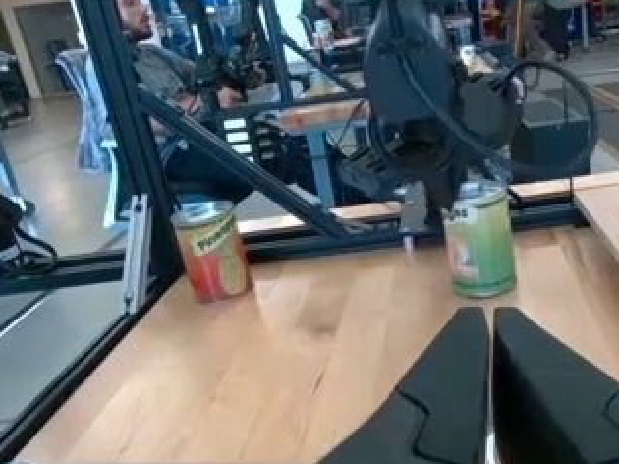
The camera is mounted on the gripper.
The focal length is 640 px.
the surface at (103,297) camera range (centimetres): 86.4
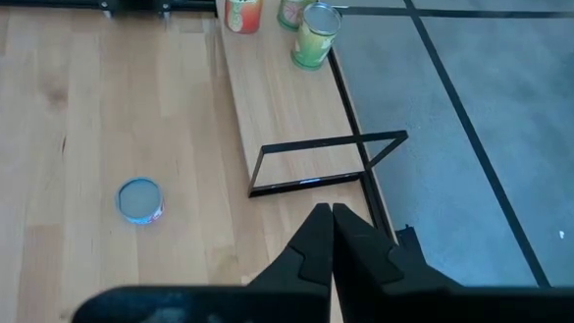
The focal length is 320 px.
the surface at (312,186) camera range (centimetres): 56.6
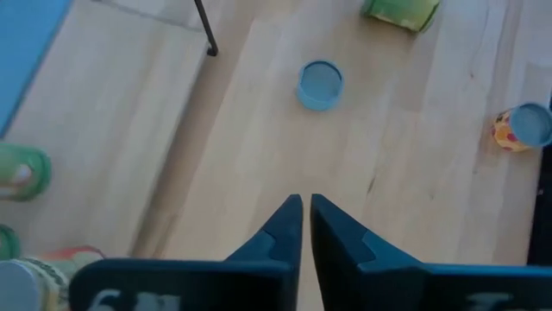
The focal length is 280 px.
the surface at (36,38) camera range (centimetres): 40.9
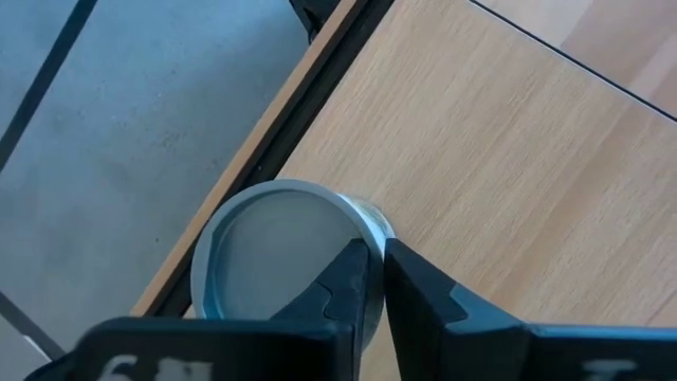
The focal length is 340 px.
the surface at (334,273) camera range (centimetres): 7.8
